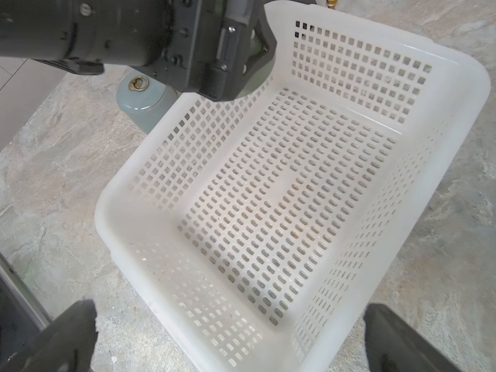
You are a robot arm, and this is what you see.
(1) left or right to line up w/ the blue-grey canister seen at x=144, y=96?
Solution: The blue-grey canister seen at x=144, y=96? left.
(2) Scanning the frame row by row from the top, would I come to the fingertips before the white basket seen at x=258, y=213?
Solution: No.
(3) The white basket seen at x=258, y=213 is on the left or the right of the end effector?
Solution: It's right for the white basket seen at x=258, y=213.
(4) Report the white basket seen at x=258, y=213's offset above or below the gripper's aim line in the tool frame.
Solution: Shift 14.2 cm down.
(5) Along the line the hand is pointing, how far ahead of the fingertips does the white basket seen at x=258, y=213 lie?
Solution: I'd say 23.0 cm.
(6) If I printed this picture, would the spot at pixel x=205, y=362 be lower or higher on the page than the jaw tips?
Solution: In the picture, the spot at pixel x=205, y=362 appears lower than the jaw tips.
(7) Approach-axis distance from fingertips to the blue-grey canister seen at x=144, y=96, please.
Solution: It's 30.8 cm.
